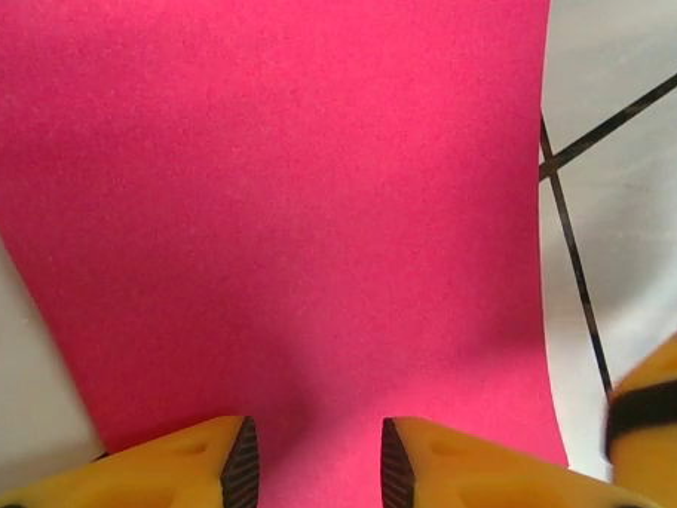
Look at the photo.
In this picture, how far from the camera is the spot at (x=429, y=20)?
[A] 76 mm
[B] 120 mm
[B]

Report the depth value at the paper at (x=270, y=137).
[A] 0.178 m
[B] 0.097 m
[B]

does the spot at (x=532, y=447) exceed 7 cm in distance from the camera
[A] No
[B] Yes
[B]

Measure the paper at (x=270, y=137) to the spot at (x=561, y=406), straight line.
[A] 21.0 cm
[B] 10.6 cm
[B]

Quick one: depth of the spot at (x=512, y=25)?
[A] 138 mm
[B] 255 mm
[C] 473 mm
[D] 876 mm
[A]

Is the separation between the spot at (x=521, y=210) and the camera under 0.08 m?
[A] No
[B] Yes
[A]

